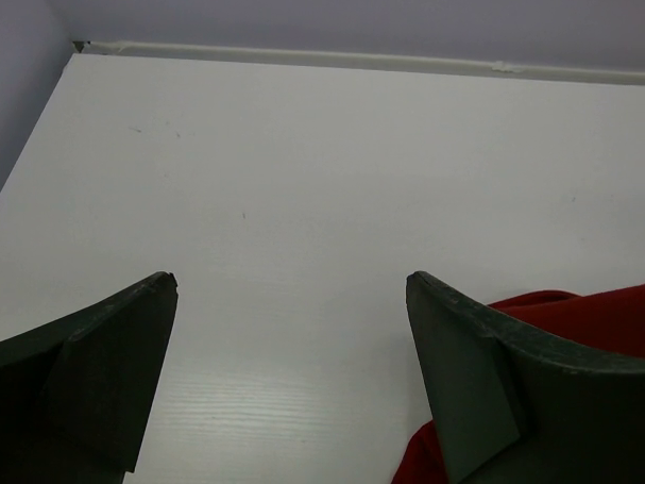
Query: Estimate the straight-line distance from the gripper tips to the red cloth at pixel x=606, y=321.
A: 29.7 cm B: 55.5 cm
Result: A
